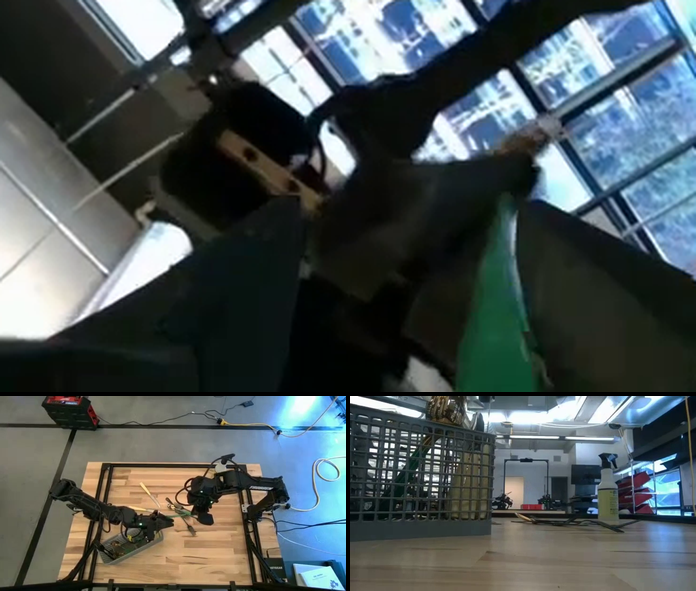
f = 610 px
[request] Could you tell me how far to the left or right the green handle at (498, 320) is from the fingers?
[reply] For the green handle at (498, 320): 1.6 cm to the right.
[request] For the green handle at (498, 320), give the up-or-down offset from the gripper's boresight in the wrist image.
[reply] Move 1.6 cm down.
